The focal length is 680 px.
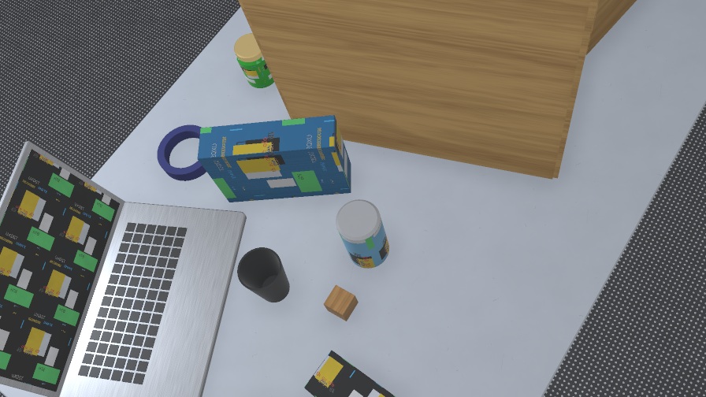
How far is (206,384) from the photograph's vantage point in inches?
41.05

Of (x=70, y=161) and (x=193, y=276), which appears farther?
(x=70, y=161)

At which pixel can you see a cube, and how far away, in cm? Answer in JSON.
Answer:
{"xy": [340, 302], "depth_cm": 102.9}

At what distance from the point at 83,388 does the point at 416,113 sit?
0.669 meters

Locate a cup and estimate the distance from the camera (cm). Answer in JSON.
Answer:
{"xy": [263, 273], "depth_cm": 108.5}

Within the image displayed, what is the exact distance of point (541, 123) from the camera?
0.968 m

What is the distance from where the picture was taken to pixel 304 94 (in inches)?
43.20

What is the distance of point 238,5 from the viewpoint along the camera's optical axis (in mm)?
2534

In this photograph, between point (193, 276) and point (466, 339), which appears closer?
point (466, 339)

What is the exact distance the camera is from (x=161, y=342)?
107.2cm

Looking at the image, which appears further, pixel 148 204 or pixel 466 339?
pixel 148 204

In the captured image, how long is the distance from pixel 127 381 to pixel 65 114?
5.413ft

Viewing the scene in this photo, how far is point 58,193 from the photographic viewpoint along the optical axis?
1.078 metres

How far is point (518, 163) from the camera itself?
108.7 cm

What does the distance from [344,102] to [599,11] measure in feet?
1.435

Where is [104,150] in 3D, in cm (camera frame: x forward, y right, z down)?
(233.9, -85.2, -16.6)

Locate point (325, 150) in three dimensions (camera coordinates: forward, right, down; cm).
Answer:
(102.0, -4.1, -7.2)

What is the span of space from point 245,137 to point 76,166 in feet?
4.920

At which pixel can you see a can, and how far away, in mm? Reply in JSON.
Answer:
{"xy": [362, 233], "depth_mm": 978}

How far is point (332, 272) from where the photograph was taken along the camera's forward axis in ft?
3.576
